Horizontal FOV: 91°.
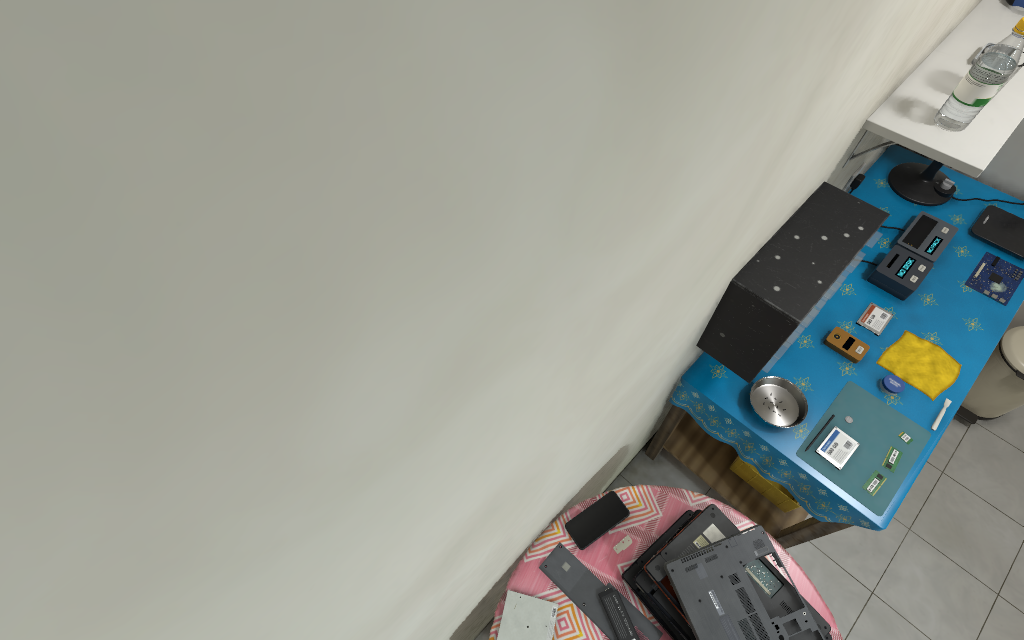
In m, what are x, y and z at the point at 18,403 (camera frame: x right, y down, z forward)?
(-0.153, 0.026, 0.158)

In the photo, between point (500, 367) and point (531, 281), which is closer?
point (531, 281)

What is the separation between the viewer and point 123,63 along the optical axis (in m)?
0.126

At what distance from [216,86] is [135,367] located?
10.3 centimetres

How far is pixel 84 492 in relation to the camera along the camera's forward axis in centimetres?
19.6

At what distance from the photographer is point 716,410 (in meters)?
1.453

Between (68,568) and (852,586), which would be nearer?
(68,568)

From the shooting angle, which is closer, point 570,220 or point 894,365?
point 570,220

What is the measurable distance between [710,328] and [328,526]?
1088 mm

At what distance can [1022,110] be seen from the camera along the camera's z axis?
1102 millimetres

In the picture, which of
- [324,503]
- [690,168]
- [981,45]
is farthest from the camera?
[981,45]

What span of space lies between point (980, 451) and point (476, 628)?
2117 millimetres

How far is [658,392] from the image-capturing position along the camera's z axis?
1372mm

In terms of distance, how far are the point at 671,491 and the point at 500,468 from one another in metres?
0.890

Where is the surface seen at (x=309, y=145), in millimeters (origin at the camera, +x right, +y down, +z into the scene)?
(-70, -61, 177)

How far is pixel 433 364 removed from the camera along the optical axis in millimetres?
340

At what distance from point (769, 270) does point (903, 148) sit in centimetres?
135.8

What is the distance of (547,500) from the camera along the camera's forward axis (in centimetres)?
108.7

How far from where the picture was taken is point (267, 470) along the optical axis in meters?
0.275

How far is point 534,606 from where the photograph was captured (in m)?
1.227

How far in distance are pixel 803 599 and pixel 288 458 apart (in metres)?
1.288

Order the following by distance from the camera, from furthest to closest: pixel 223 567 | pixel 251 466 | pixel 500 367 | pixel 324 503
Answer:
pixel 500 367 → pixel 324 503 → pixel 223 567 → pixel 251 466

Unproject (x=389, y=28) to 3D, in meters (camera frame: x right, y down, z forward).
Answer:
(-0.041, -0.099, 0.172)
